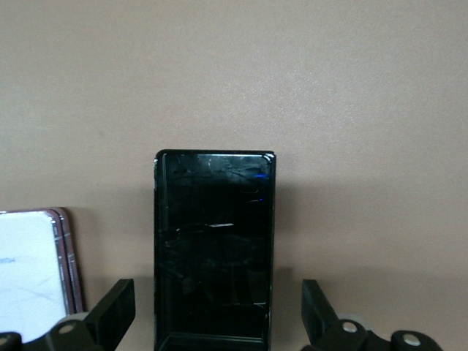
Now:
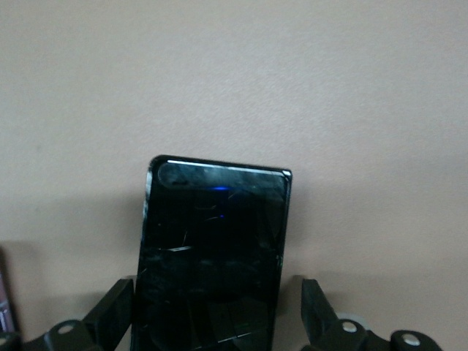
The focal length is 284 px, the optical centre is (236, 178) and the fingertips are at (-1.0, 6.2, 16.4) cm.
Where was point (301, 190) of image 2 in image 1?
[306, 184]
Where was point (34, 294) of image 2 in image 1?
[93, 253]
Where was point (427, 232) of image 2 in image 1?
[429, 227]
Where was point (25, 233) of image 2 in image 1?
[88, 202]
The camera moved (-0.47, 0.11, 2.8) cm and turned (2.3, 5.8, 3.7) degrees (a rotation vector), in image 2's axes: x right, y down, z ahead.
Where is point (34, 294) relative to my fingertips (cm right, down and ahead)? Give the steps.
Match in image 1: (93, 253)
Lens distortion: small
With the camera's turn undone = (93, 253) rotated by (-2.3, -5.8, -3.7) degrees = (59, 281)
Disparity in x = 59 - 34 = 25 px
Pixels from centre = 59 - 236 = -177 px
Depth = (focal length · move right - pixels from centre · move ahead) / disparity = (284 · (-0.47) - (-177) · 2.8) / 25 = (-133.48 - (-495.6)) / 25 = 362.12 / 25 = 14.5 cm
Right of the camera = (x - centre x) · depth / focal length = (34 - 236) · 14.5 / 284 = -10.3 cm
Down from the camera = (y - centre y) · depth / focal length = (294 - 178) · 14.5 / 284 = 5.9 cm
Offset = (right, down, depth) - fingertips = (-10.3, 5.9, 14.5) - (-1.0, 6.2, 16.4) = (-9.3, -0.3, -1.9) cm
Between the fingers? no
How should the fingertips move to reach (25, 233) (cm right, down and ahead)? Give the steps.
Match in image 1: (88, 202)
Lens distortion: small
With the camera's turn undone = (88, 202) rotated by (-2.3, -5.8, -3.7) degrees = (51, 226)
Disparity in x = 51 - 25 = 26 px
Pixels from centre = 51 - 236 = -185 px
Depth = (focal length · move right - pixels from centre · move ahead) / disparity = (284 · (-0.47) - (-185) · 2.8) / 26 = (-133.48 - (-518)) / 26 = 384.52 / 26 = 14.8 cm
Right of the camera = (x - centre x) · depth / focal length = (25 - 236) · 14.8 / 284 = -11.0 cm
Down from the camera = (y - centre y) · depth / focal length = (233 - 178) · 14.8 / 284 = 2.9 cm
Offset = (right, down, depth) - fingertips = (-11.0, 2.9, 14.8) - (-1.0, 6.2, 16.4) = (-10.0, -3.3, -1.6) cm
Between the fingers? no
